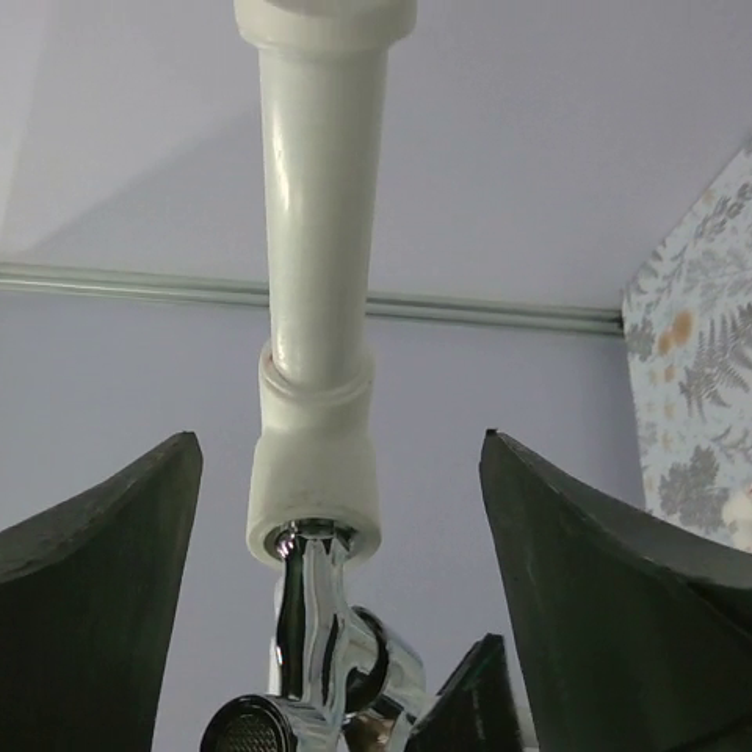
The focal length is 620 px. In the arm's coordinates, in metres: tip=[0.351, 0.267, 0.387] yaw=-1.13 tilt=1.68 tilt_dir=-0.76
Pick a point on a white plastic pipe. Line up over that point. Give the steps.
White plastic pipe: at (325, 47)
Going straight down, the gripper lands: right of the image
Error right in the image ≈ 0.057 m (measured parallel to the ground, though from here the point appears left of the landing spot)
Error up in the image ≈ -0.064 m
Image right, in the arm's axes = (cos(yaw), sin(yaw)) = (cos(-1.13), sin(-1.13)) = (0.427, -0.904)
Image up, in the arm's axes = (-sin(yaw), cos(yaw)) = (0.904, 0.427)
Move = error right × image right + error up × image up = 0.057 × (0.427, -0.904) + (-0.064) × (0.904, 0.427) = (-0.034, -0.079) m
Goal = tip + move = (0.351, 0.267) + (-0.034, -0.079) = (0.317, 0.188) m
Length of the move = √((-0.034)² + (-0.079)²) = 0.086 m
Lined up to begin with (within 0.02 m)? 0.086 ≥ 0.02, so no
